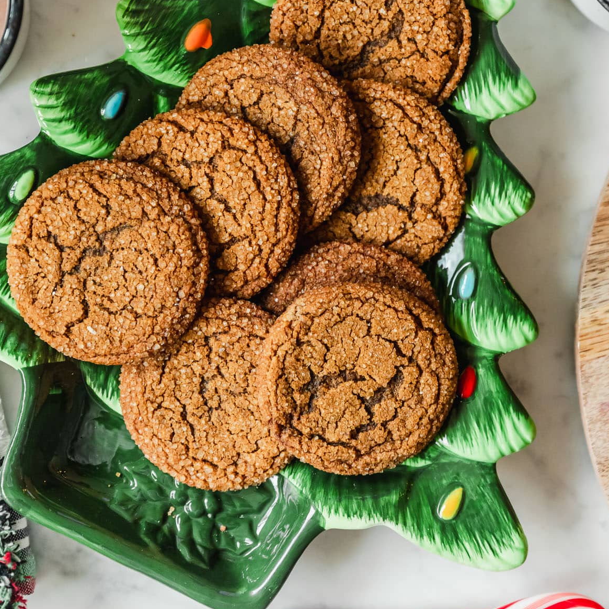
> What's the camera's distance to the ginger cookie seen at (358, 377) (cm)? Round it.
Roughly 49 centimetres from the viewpoint.
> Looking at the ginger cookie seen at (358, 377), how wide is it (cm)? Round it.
7 centimetres wide.
